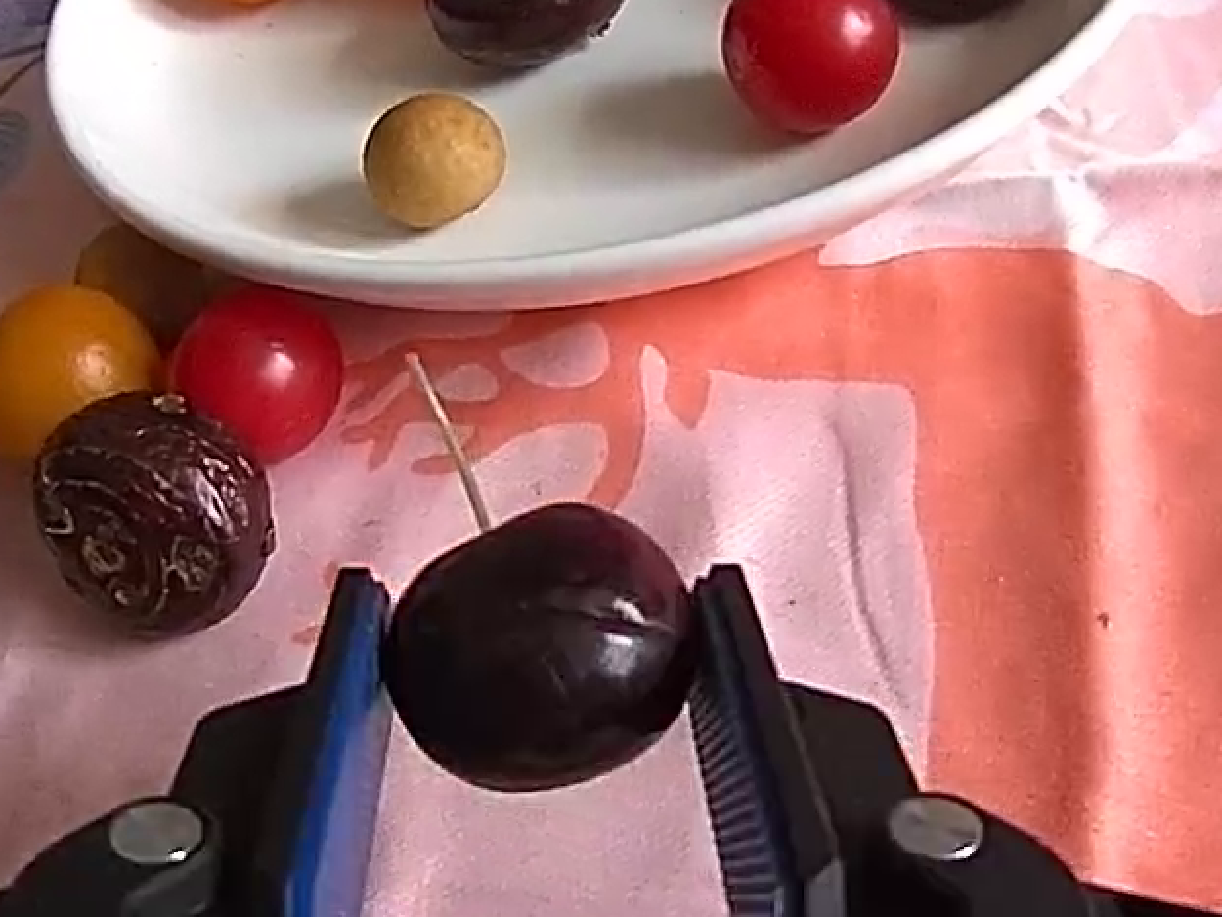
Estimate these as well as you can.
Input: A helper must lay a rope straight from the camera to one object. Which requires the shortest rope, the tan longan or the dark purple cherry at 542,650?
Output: the dark purple cherry
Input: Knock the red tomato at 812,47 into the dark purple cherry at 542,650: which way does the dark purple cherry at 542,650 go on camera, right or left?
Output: left
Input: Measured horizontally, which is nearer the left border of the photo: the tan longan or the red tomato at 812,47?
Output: the tan longan
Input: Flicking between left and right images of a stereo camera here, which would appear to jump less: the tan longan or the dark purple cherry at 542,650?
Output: the tan longan
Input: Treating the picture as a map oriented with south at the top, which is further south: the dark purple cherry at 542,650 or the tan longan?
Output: the tan longan
